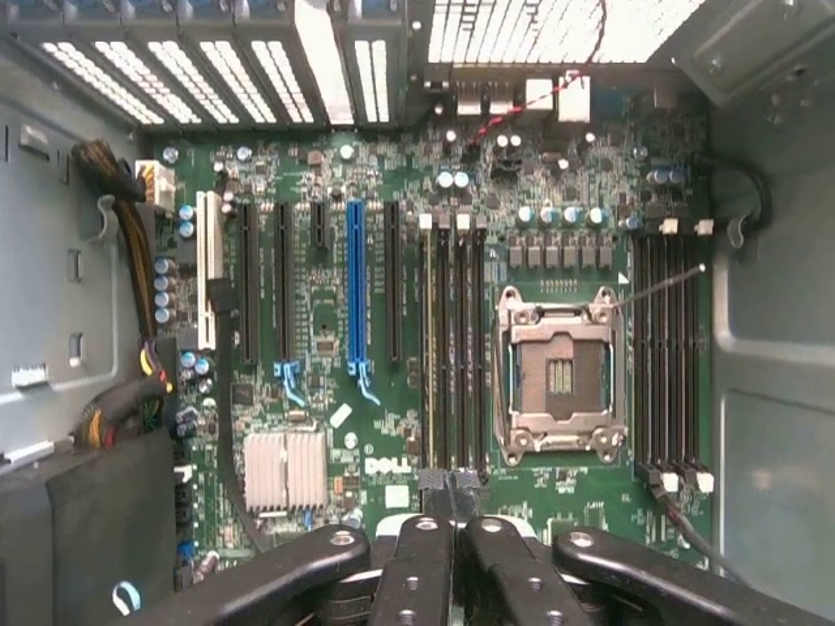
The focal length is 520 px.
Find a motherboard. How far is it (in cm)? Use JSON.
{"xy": [523, 348], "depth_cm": 29.5}
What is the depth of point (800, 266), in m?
0.241
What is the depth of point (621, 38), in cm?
23.8
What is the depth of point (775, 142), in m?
0.251
